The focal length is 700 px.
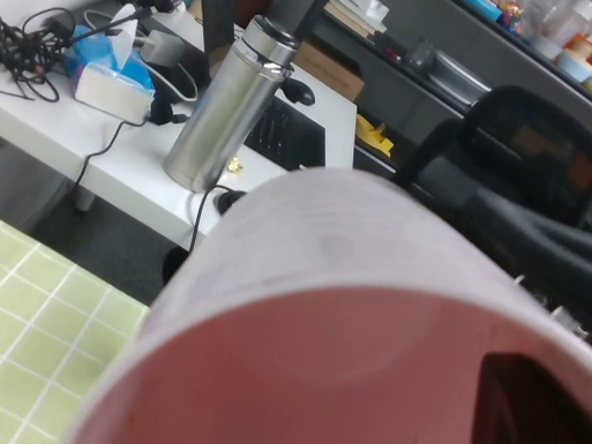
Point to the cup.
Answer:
(337, 328)

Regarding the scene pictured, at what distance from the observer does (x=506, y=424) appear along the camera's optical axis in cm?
10.0

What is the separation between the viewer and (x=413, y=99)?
2225mm

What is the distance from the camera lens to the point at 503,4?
2.249m

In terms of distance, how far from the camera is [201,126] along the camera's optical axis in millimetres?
759

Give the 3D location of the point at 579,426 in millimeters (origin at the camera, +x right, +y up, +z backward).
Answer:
(36, -26, -92)

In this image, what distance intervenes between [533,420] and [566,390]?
0.013 m

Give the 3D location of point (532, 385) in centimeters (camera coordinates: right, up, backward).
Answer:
(3.4, -2.3, -10.2)

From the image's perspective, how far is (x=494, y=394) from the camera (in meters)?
0.109

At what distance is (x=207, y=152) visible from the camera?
76.6 cm

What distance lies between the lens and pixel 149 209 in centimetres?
72.7

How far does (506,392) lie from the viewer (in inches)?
4.05
